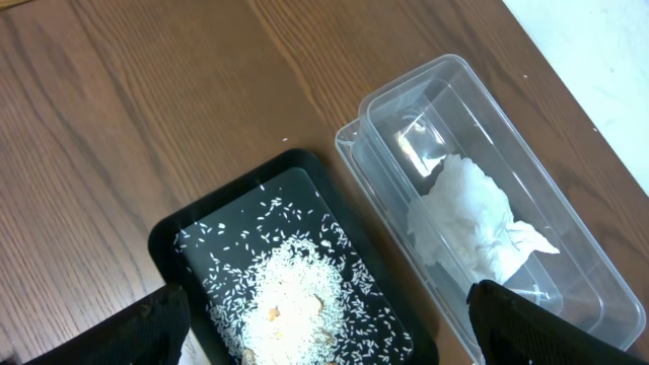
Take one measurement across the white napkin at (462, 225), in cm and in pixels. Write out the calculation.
Actual size ≈ 12.9 cm
Edges: (430, 191), (510, 276)
Size in pixels = sqrt((510 - 430)^2 + (276 - 191)^2) = 117 px
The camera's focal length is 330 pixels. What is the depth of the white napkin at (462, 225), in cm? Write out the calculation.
Distance = focal length * actual size / size in pixels = 330 * 12.9 / 117 = 36.4 cm
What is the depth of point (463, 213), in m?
0.371
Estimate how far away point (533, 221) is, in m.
0.361
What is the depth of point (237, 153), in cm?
37.9
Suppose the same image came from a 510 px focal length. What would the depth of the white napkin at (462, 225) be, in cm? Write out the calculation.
Distance = focal length * actual size / size in pixels = 510 * 12.9 / 117 = 56.2 cm
